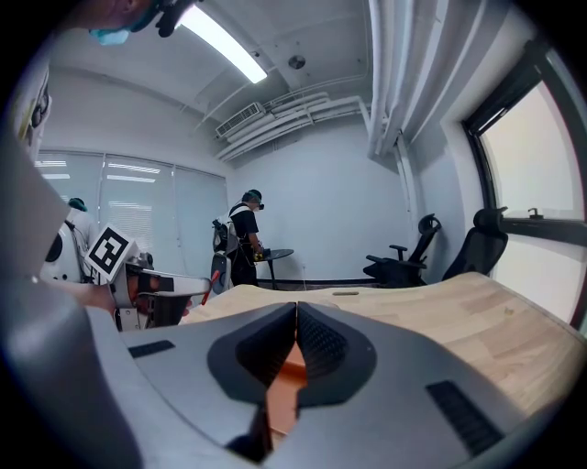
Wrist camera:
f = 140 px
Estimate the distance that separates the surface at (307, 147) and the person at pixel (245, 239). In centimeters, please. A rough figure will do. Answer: 186 cm.
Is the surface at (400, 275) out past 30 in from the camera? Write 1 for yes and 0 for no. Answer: 1
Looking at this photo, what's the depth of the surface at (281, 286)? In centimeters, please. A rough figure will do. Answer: 244 cm.
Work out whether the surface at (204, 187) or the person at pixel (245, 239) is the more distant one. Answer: The surface at (204, 187).
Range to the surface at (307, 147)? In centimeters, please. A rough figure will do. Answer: 214 cm.
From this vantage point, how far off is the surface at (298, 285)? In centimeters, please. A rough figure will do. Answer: 240 cm.
